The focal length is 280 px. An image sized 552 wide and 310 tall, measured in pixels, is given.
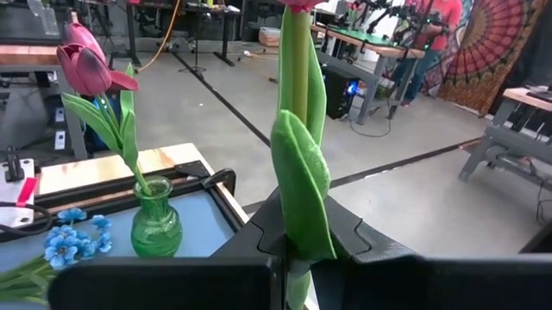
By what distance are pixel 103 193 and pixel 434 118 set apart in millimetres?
4037

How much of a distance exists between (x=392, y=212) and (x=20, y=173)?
1.97m

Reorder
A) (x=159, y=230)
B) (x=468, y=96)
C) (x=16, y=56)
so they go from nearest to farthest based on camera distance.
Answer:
(x=159, y=230), (x=16, y=56), (x=468, y=96)

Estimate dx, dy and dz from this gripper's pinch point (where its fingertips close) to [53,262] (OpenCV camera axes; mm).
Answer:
(-289, 121, 241)

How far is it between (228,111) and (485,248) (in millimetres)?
2357

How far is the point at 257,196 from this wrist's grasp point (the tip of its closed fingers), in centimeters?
175.9

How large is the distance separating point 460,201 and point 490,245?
447 mm

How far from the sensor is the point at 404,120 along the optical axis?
346.8cm

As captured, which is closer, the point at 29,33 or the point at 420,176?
the point at 29,33

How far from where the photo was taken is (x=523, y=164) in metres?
2.31

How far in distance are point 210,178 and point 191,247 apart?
0.498ft

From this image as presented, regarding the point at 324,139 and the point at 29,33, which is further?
the point at 324,139

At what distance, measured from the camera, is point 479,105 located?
13.335 ft

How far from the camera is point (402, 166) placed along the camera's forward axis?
250.4 cm

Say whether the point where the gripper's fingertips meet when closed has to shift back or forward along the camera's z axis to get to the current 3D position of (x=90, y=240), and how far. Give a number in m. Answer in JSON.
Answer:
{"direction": "forward", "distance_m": 0.288}

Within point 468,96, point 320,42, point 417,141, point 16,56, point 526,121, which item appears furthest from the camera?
point 468,96

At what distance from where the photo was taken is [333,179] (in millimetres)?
2167

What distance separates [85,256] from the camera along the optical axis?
0.38 meters

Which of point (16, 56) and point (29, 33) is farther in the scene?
point (29, 33)

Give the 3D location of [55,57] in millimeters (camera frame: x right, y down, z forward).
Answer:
(-891, -386, 1132)

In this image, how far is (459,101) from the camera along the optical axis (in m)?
4.24

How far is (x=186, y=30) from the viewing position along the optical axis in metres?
4.20

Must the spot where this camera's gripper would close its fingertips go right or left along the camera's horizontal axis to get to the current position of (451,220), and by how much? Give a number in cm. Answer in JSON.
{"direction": "right", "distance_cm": 124.8}

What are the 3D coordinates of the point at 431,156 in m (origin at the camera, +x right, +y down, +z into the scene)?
(1.557, 0.043, 2.759)

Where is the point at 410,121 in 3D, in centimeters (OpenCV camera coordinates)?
(169.8, -37.5, 347.1)

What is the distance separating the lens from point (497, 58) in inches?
149.85

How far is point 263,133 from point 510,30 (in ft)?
11.99
